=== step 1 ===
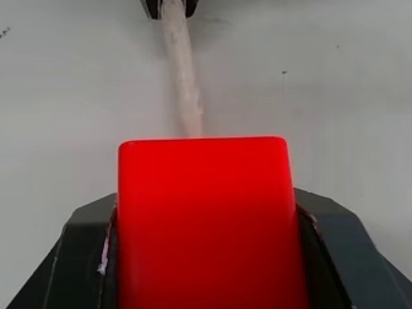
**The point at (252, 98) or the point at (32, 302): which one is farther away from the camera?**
the point at (252, 98)

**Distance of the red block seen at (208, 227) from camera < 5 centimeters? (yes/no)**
no

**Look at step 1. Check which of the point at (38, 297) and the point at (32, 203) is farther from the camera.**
the point at (32, 203)

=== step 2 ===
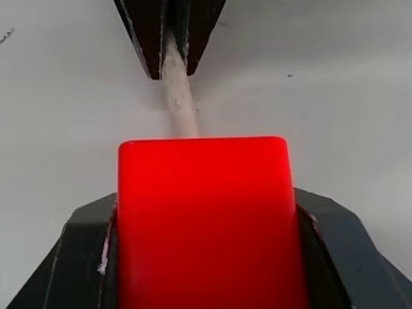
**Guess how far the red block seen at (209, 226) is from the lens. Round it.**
~8 centimeters

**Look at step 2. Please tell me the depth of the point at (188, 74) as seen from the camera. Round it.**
~11 centimeters

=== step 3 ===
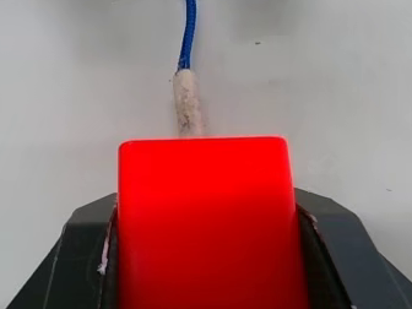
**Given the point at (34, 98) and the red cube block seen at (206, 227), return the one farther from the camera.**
the point at (34, 98)

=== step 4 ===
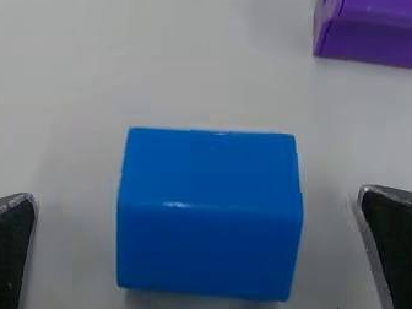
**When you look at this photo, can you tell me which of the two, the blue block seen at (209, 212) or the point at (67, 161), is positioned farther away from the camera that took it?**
the point at (67, 161)

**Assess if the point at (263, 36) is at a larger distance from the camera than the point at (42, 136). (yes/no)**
yes

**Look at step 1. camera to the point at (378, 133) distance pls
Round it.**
~11 centimeters

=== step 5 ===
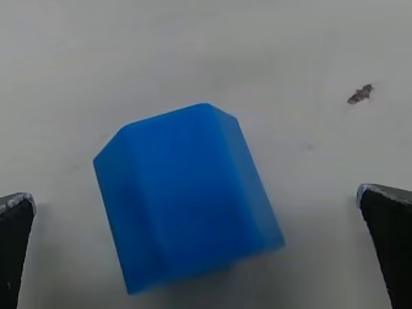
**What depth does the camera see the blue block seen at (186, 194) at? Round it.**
~9 centimeters

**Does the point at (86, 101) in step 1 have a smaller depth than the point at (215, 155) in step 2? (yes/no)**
no

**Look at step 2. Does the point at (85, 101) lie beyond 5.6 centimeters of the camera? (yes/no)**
yes

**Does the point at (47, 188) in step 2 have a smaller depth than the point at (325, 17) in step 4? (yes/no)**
yes

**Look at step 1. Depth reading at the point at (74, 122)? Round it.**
~11 centimeters

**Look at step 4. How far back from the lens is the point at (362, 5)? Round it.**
~12 centimeters

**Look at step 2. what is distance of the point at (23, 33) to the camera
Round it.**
~11 centimeters

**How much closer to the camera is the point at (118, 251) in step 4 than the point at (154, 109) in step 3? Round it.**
3 centimeters

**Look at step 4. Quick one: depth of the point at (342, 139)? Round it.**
~12 centimeters

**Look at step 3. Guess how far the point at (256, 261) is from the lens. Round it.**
~8 centimeters

